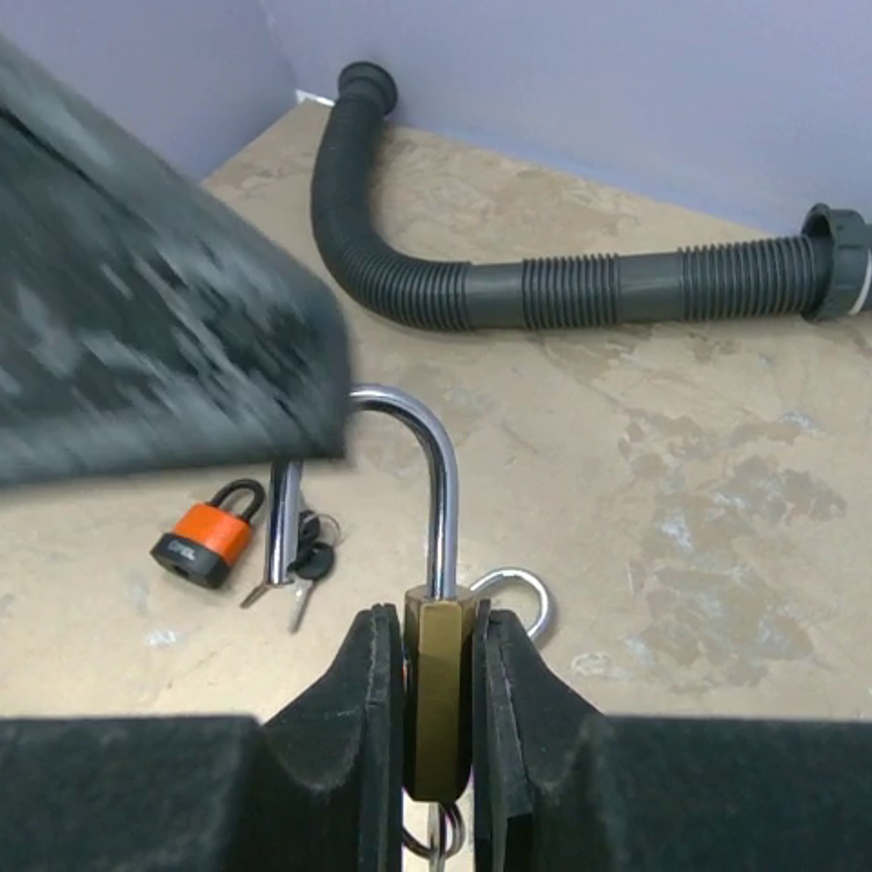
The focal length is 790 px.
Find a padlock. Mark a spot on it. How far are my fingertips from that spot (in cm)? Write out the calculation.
Where the fingertips would meet: at (439, 640), depth ≈ 14.6 cm
Padlock: at (198, 549), depth ≈ 45.6 cm
Forward = object depth - fingertip depth = 45.6 - 14.6 = 31.0 cm
Right of the fingertips ≈ -14.4 cm
Down from the fingertips ≈ 2.4 cm
Distance = √(forward² + right² + down²) = √(31.0² + (-14.4)² + 2.4²) = 34.3 cm
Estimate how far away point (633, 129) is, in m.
0.566
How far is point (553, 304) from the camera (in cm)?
50.5
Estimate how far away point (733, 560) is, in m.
0.415
